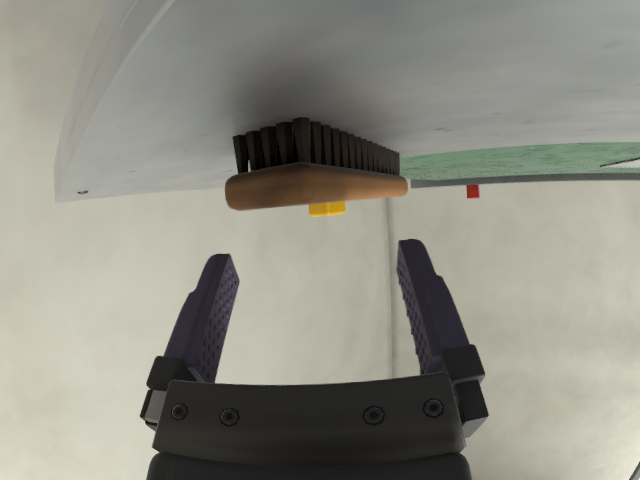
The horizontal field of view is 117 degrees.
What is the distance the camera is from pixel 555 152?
0.846 feet

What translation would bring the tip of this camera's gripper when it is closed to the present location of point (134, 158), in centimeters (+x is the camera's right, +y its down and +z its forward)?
(-9.1, -5.0, 0.5)

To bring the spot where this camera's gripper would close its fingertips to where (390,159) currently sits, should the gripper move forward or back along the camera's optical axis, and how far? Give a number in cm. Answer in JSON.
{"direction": "forward", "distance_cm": 7.6}

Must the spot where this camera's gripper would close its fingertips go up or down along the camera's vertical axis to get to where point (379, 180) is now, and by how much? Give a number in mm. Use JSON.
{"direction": "up", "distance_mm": 43}

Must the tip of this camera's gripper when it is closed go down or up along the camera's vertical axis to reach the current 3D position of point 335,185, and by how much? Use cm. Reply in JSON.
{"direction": "up", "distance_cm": 3.1}

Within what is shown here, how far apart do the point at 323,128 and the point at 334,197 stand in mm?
29

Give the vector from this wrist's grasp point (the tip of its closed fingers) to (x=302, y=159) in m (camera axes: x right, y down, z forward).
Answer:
(-0.004, -0.039, -0.017)

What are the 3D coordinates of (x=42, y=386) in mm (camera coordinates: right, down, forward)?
(-563, 297, 405)

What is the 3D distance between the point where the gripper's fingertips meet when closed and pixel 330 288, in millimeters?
1015

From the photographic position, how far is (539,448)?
1.043m

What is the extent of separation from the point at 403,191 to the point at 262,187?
0.133 meters

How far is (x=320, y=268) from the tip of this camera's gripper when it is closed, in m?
0.959

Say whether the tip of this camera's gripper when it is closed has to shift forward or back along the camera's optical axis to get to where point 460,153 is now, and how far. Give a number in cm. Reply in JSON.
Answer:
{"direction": "forward", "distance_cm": 15.4}

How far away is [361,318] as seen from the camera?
4.271 feet

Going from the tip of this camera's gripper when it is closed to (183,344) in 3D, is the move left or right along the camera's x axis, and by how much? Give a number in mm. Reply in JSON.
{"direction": "left", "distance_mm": 41}

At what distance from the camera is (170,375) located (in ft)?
0.252

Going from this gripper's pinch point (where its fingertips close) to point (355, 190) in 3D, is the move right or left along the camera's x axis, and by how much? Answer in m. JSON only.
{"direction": "right", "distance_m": 0.019}

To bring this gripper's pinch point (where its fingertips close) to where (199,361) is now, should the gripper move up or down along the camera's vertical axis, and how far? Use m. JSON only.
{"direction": "down", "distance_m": 0.028}

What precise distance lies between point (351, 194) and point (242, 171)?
4.9 centimetres

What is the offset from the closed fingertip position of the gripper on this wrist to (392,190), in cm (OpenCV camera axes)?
(4.9, -4.1, 6.4)
